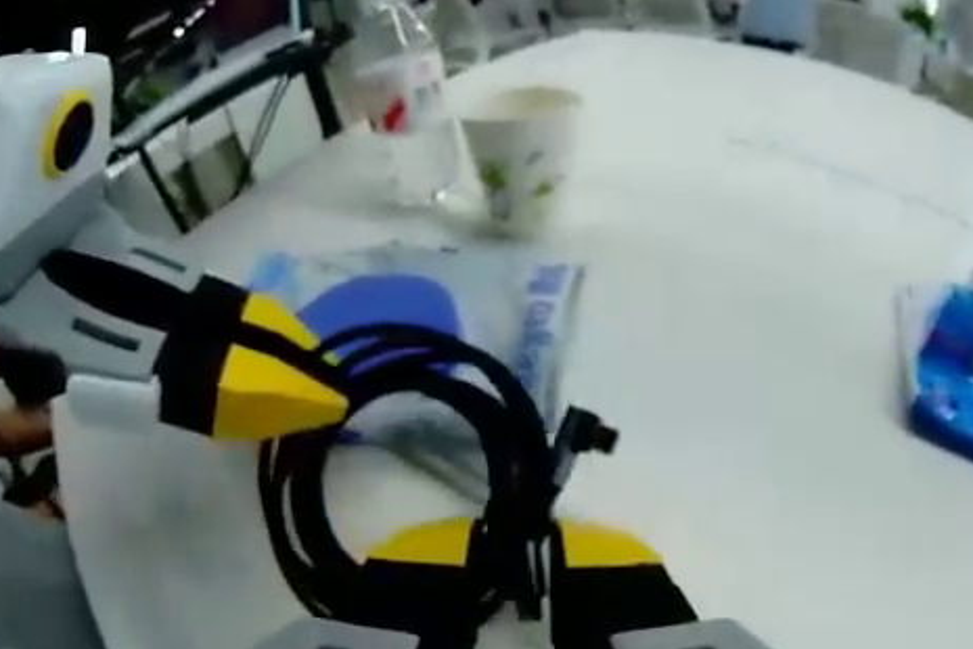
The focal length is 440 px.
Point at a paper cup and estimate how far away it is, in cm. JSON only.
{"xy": [517, 128], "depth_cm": 21.7}
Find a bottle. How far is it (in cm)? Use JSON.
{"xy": [396, 55], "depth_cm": 24.5}
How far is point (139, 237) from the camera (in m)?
0.130
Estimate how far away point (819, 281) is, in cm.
21.0
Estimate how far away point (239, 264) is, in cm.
32.2
